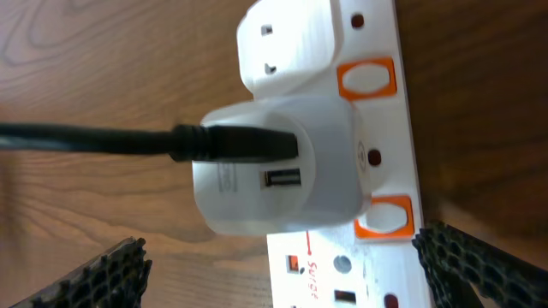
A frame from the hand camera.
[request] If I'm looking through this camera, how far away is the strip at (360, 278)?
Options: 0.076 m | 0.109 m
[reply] 0.109 m
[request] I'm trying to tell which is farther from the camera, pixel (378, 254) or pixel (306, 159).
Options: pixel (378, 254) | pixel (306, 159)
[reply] pixel (378, 254)
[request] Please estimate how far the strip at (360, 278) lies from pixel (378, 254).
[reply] 0.013 m
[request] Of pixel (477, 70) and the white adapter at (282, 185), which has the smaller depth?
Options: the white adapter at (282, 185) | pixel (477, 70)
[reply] the white adapter at (282, 185)
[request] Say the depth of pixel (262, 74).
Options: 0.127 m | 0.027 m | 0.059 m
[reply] 0.127 m
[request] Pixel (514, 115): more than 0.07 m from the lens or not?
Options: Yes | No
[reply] Yes
